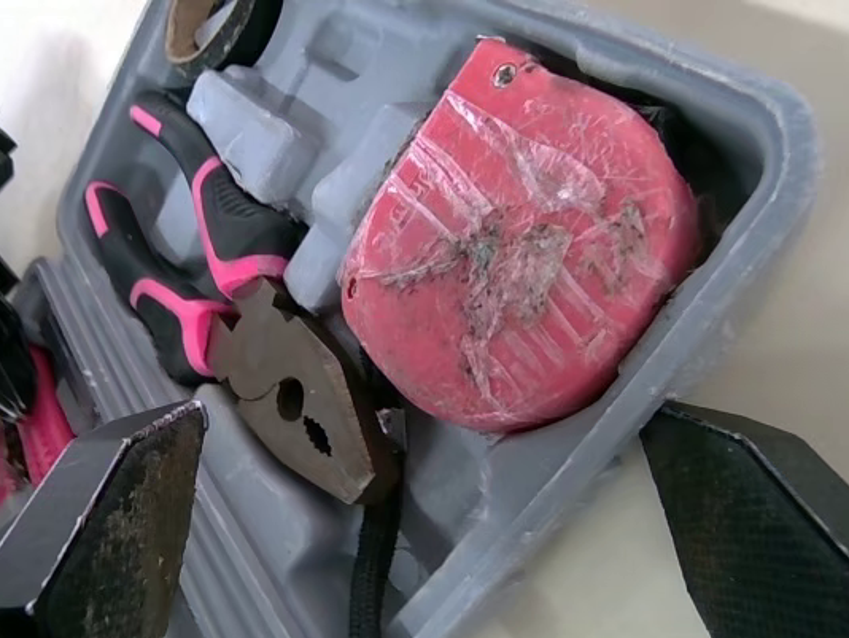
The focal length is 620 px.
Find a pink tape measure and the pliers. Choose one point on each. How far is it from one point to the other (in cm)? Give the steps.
Pink tape measure: pixel (520, 271), depth ≈ 9.0 cm
Pliers: pixel (248, 304), depth ≈ 14.1 cm
Gap in the image plane ≈ 4.9 cm
Depth gap = 14.1 − 9.0 = 5.1 cm
Total distance = √(gap in the image plane² + depth gap²) = √(4.9² + 5.1²) = 7.1 cm
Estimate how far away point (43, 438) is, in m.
0.200
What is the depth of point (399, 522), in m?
0.119
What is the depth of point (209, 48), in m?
0.167
